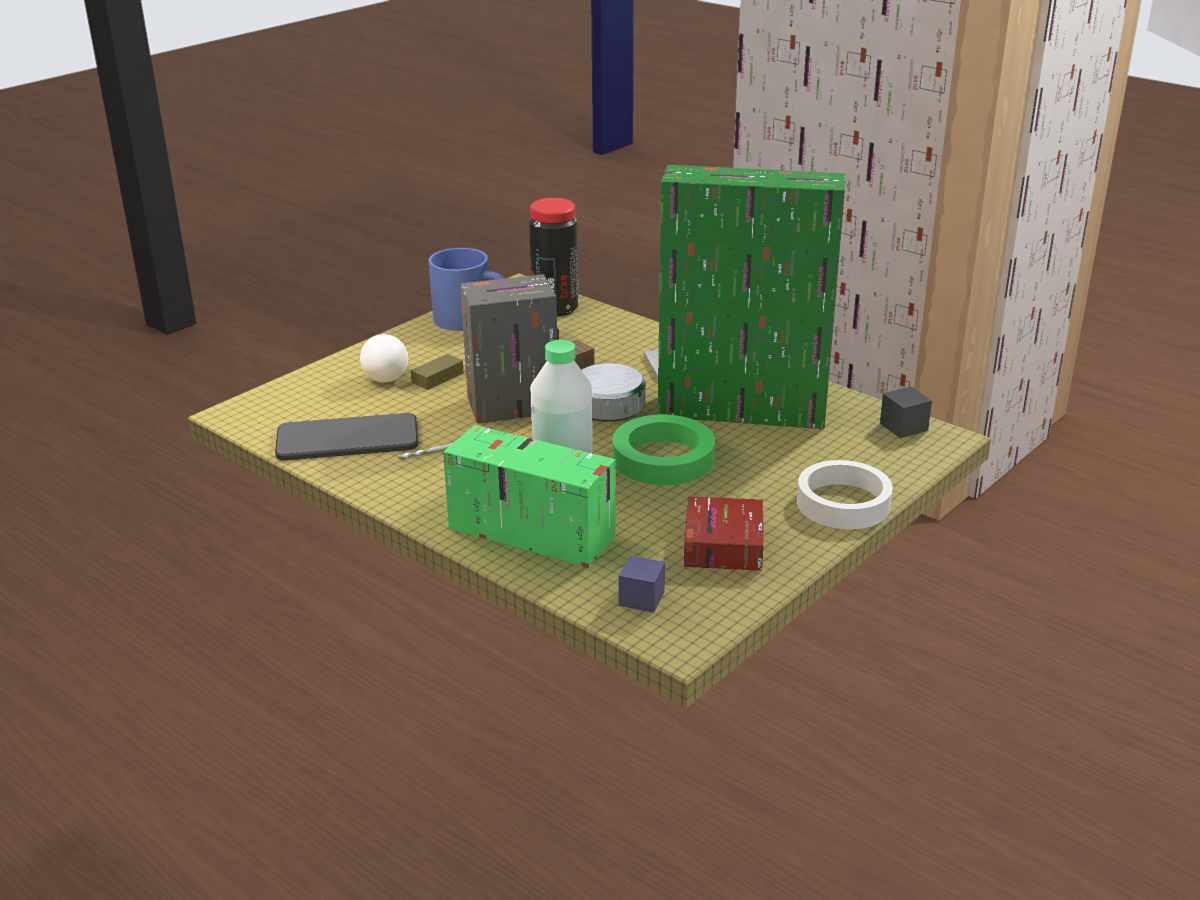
Of the bottle at pixel x=562, y=400 and the ball at pixel x=384, y=358, the more distant from the viewpoint is the ball.
From the camera, the spot at pixel x=739, y=161 is more distant than the block at pixel x=437, y=371 by 4.1 ft.
The distance of the box at pixel x=505, y=343 from the ball at pixel x=384, y=358 is about 0.6 ft.
The 3D distance between the bottle at pixel x=562, y=400 and the block at pixel x=437, y=371 comes to 1.0 ft.
In the comparison between the spot at pixel x=732, y=71 and the box at pixel x=505, y=343, the closer to the camera is the box at pixel x=505, y=343.
From the lens, the spot at pixel x=387, y=392 is about 5.3 ft away.
Of the spot at pixel x=542, y=463 and the spot at pixel x=647, y=306, the one sitting further away is the spot at pixel x=647, y=306.
The distance from the camera to the spot at pixel x=491, y=178 is 14.9 ft.
